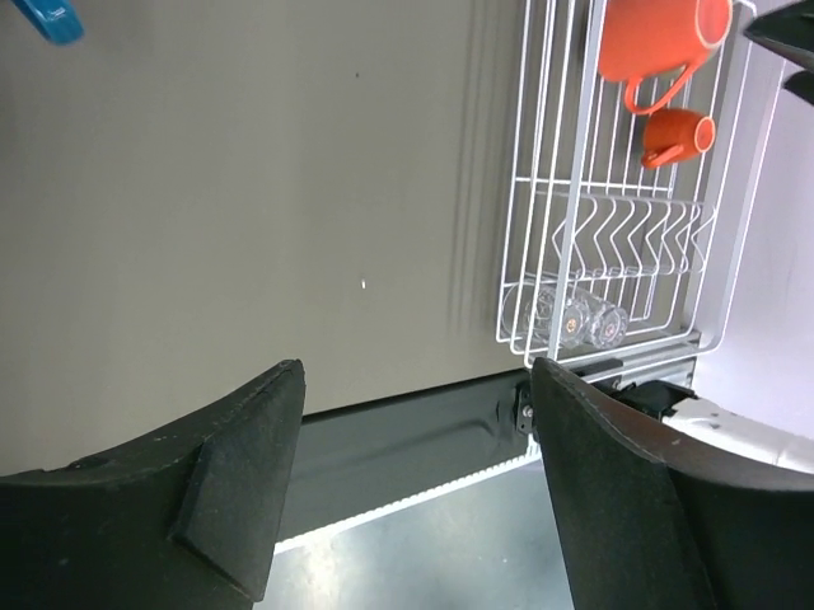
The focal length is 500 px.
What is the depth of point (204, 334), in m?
0.390
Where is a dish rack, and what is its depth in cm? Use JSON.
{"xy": [612, 228], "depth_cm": 62.2}
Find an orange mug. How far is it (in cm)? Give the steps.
Pixel: (679, 134)
Edge pixels: (679, 109), (679, 160)
Size in the image = 160 - 109 = 51 px
True size ≈ 5.6 cm
Depth = focal length * true size / size in the image = 500 * 5.6 / 51 = 54.9 cm
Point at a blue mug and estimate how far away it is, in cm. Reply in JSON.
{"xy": [52, 22], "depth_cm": 22.4}
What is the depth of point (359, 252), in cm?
44.4
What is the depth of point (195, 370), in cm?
39.3
